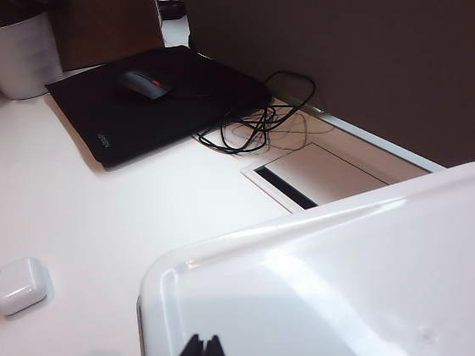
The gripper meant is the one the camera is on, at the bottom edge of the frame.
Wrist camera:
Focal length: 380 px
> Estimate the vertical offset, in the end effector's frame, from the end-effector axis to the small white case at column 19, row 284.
down by 16.3 centimetres
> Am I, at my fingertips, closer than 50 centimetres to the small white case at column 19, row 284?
yes
